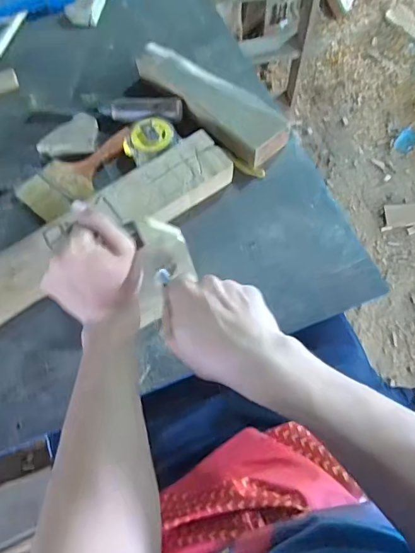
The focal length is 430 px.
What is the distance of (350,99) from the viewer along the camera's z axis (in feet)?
5.31

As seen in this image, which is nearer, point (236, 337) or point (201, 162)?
point (236, 337)

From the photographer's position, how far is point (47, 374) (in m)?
0.49

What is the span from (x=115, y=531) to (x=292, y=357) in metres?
0.17

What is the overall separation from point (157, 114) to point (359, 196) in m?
1.04

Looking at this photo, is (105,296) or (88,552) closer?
(88,552)

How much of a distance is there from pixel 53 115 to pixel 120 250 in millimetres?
348

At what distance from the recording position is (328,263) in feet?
1.71

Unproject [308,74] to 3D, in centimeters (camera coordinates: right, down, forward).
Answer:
(38.4, -77.3, 165.2)

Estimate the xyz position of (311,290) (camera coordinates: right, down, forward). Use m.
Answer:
(0.120, 0.016, 0.502)

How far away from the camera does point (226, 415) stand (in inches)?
19.13

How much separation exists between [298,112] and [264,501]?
57.14 inches

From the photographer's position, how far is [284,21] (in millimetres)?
1442

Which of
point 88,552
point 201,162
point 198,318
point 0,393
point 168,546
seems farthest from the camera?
point 201,162

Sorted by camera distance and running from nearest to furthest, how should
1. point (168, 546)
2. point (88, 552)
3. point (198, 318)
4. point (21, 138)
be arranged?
point (88, 552), point (198, 318), point (168, 546), point (21, 138)

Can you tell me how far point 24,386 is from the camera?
1.587 ft

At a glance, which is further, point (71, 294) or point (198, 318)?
point (71, 294)

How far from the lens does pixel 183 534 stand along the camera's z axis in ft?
1.27

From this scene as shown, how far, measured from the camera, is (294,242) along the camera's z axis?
529mm

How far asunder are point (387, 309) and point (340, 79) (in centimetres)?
92.3

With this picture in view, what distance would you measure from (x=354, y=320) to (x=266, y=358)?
1.05m

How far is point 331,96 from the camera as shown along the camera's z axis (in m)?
1.61

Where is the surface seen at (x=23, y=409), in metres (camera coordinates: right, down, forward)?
(-0.201, 0.145, 0.472)
